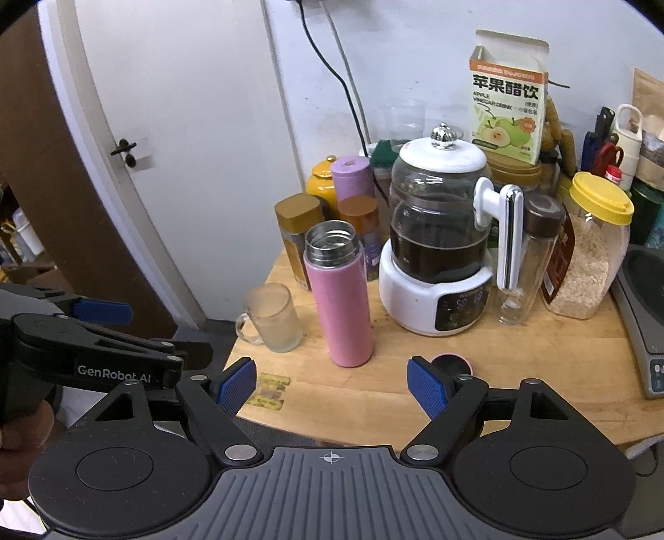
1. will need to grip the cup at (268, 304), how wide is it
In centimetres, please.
8.7 cm
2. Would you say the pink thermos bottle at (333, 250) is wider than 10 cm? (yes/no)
no
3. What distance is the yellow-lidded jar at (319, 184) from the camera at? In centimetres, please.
59.2 cm
